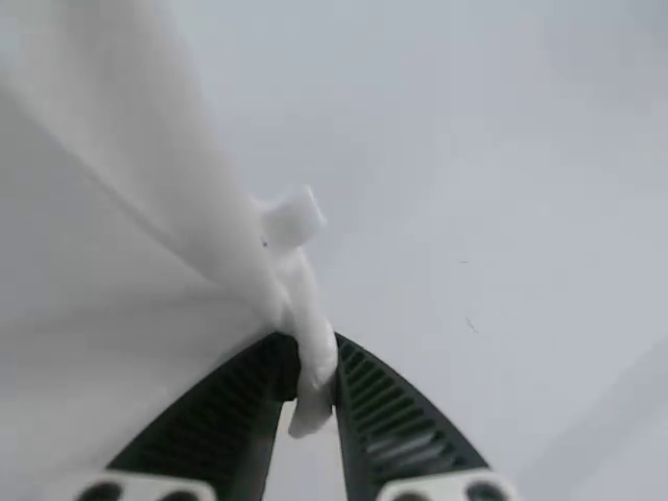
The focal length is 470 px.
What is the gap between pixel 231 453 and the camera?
8.2cm

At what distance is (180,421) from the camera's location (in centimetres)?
8.7

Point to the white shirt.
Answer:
[126,262]

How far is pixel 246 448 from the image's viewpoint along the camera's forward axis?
8.4 centimetres

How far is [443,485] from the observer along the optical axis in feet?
0.25

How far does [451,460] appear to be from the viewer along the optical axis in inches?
3.17

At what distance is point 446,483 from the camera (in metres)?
0.08

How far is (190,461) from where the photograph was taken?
7.9 cm

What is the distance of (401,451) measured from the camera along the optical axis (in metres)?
0.08
